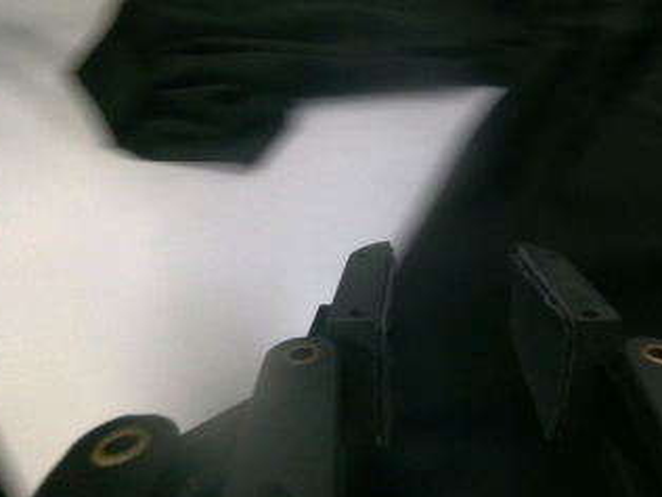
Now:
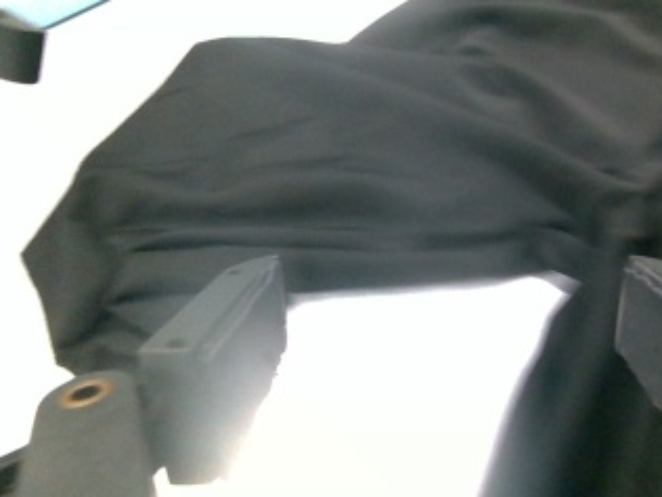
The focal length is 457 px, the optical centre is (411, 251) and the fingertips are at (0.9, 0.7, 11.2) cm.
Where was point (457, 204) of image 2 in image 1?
[437, 25]
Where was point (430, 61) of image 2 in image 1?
out of view
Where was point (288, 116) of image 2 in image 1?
out of view
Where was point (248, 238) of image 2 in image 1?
[263, 45]
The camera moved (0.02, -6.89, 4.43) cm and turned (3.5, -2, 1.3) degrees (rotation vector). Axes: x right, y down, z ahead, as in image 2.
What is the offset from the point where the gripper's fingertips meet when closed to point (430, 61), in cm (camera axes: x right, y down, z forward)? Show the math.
Match in image 1: out of view, so can't triangulate
Estimated depth ~ 21.6 cm
Right of the camera = (x - centre x) * depth / focal length = (430 - 411) * 21.6 / 457 = 0.9 cm
Down from the camera = (y - centre y) * depth / focal length = (61 - 251) * 21.6 / 457 = -9.0 cm
From the fingertips = (right, down, depth) - fingertips = (0.9, -9.0, 21.6) - (0.9, 0.7, 11.2) = (0.0, -9.7, 10.4) cm
Would the fingertips close on that exact spot? no
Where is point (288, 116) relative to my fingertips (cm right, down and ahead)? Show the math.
Match in image 1: out of view, so can't triangulate
Estimated depth ~ 20.1 cm
Right of the camera = (x - centre x) * depth / focal length = (288 - 411) * 20.1 / 457 = -5.4 cm
Down from the camera = (y - centre y) * depth / focal length = (116 - 251) * 20.1 / 457 = -5.9 cm
From the fingertips = (right, down, depth) - fingertips = (-5.4, -5.9, 20.1) - (0.9, 0.7, 11.2) = (-6.3, -6.6, 8.9) cm
Would the fingertips close on that exact spot? no
